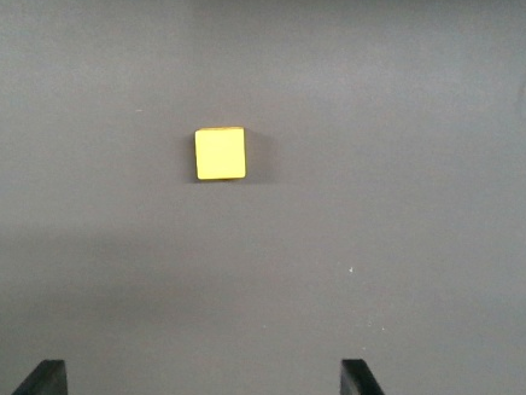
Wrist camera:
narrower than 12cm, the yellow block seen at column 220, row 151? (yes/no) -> yes
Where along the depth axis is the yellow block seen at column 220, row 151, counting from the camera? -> approximately 48.4cm
